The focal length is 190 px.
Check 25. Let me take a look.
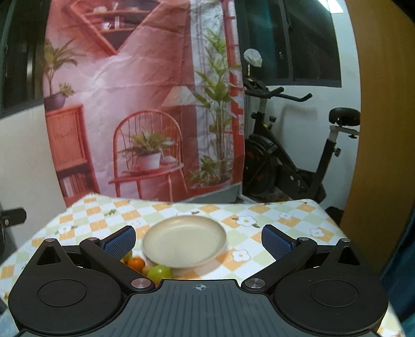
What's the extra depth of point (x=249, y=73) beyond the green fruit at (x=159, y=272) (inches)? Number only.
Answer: 50.6
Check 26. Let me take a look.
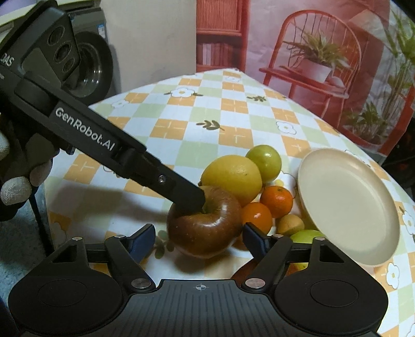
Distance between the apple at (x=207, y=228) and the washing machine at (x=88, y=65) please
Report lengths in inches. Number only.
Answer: 49.1
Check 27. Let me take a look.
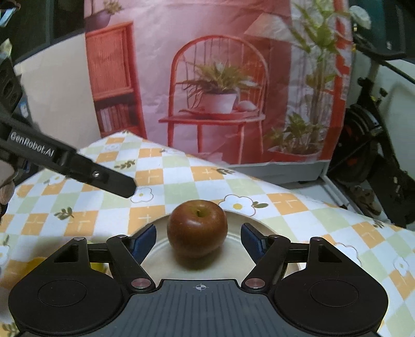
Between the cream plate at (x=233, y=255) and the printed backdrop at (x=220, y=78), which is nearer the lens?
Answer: cream plate
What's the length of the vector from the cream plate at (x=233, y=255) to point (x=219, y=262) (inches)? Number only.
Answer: 0.7
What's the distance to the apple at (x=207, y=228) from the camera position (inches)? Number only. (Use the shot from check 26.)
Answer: 4.9
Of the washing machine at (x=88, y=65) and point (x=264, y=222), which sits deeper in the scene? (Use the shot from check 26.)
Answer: washing machine at (x=88, y=65)
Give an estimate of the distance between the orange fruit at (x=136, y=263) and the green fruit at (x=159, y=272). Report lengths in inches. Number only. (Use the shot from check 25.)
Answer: 2.6
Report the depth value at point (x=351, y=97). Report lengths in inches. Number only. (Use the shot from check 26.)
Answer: 25.0
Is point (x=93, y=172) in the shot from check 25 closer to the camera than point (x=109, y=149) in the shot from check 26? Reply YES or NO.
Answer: NO
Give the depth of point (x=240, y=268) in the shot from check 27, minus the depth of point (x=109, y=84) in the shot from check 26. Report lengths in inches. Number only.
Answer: -32.2
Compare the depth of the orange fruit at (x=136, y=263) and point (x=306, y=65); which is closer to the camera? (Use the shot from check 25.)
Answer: orange fruit at (x=136, y=263)
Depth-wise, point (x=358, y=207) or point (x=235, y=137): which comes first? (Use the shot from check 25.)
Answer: point (x=358, y=207)
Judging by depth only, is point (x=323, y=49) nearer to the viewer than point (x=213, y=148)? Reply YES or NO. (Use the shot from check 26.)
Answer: NO
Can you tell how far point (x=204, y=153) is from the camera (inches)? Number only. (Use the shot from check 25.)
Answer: 48.8
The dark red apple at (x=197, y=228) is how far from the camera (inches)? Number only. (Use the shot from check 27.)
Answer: 7.1
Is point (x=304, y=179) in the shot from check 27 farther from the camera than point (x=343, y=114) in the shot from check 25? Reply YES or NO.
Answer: YES
